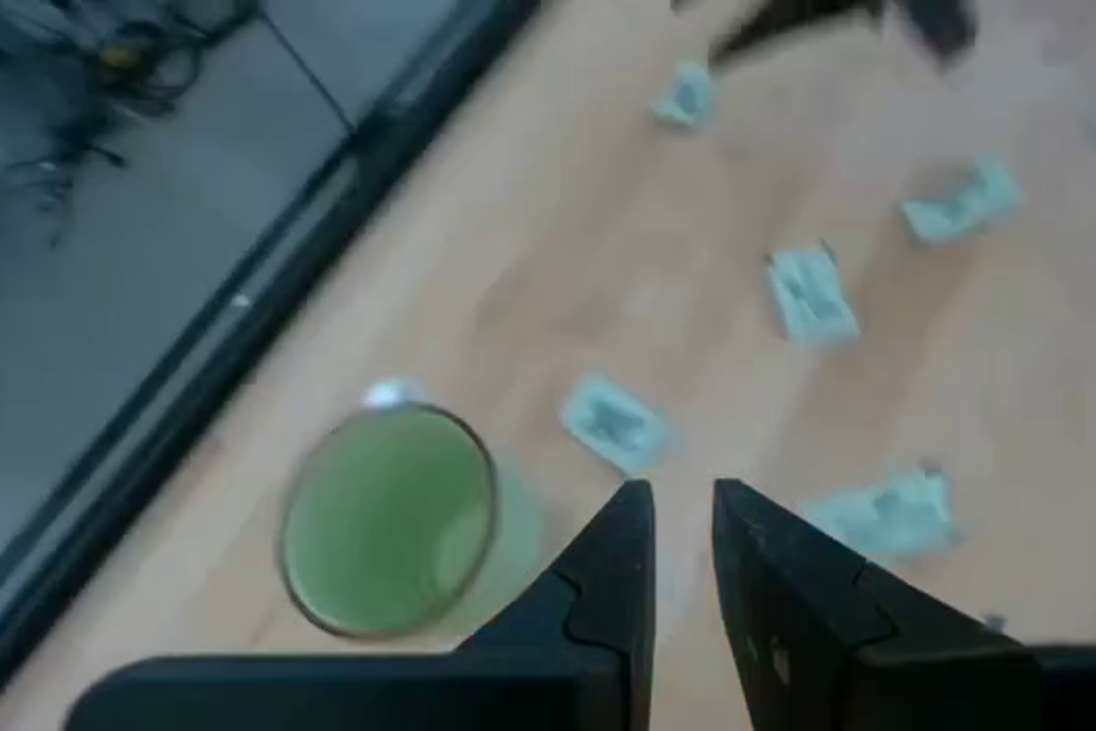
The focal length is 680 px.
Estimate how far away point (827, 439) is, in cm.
32.3
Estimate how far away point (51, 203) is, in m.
1.937
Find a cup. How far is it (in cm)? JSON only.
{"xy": [410, 544], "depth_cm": 31.8}
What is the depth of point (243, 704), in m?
0.035
